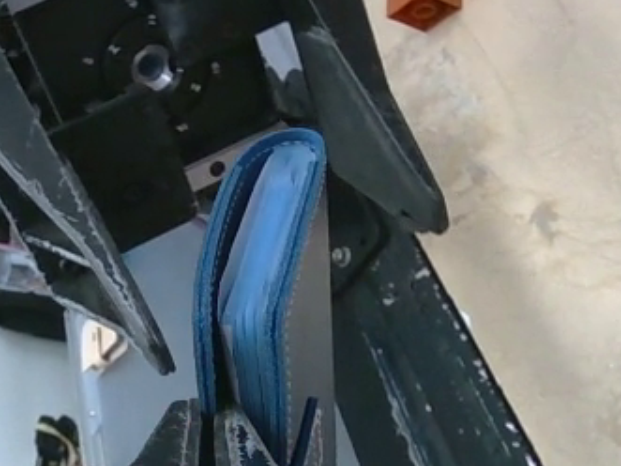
Q: Is it more than 4.1 inches from the camera to point 254,288?
A: yes
Q: Give the depth of point 308,183 relative to the camera. Give it in inches. Number only.
A: 6.4
Q: Is point 486,318 in excess of 40 inches from the lens?
A: no
Q: What depth would a depth sensor at the camera report for point 226,64, in inches? Number only.
A: 10.2
Q: does point 620,4 sit closer to the lens than point 111,453 does
A: yes
Q: How far does point 342,91 lie from the point of view of this shot, in inches? Number only.
A: 8.8
